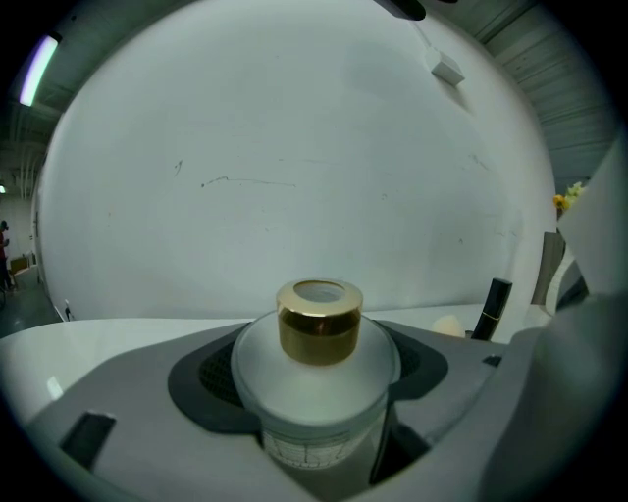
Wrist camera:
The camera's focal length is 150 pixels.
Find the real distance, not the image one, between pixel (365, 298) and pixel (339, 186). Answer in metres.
Somewhere around 0.165m.
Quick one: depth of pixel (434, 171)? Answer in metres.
Estimated at 0.191m.
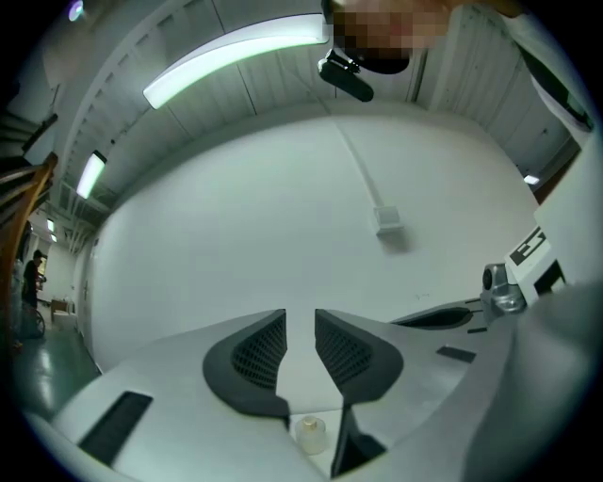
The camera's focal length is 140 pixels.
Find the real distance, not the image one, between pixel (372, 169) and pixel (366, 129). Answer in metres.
Somewhere around 0.412m.
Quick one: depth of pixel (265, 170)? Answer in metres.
Estimated at 0.664m.
